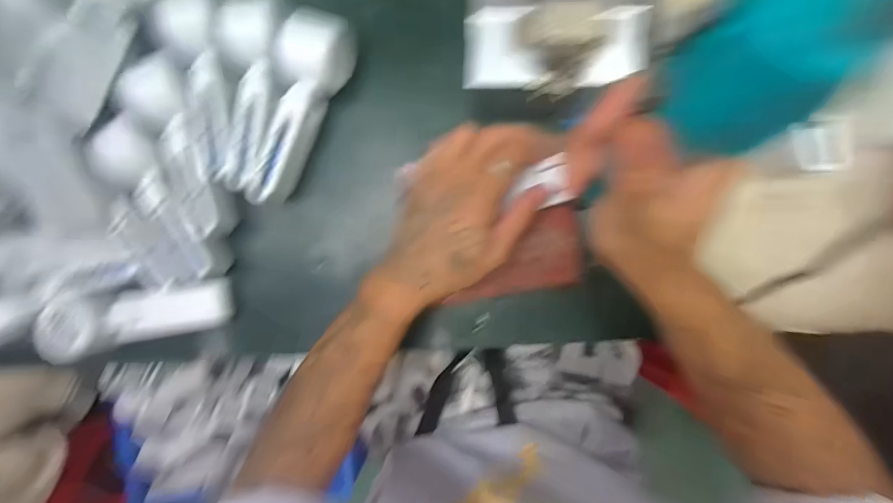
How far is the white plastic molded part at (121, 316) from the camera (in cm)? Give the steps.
Edge pixels: (31, 335), (233, 308)
True size ≈ 19.9 cm
Size in pixels = √((233 - 31)² + (335 - 308)²) = 204 px
Focal length ≈ 380 px
Depth = focal length × true size / size in pixels = 380 × 19.9 / 204 = 37.1 cm
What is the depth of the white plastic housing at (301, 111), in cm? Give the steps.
Edge pixels: (319, 11), (281, 203)
True size ≈ 17.9 cm
Size in pixels = √((319 - 281)² + (203 - 11)²) = 196 px
Depth = focal length × true size / size in pixels = 380 × 17.9 / 196 = 34.7 cm
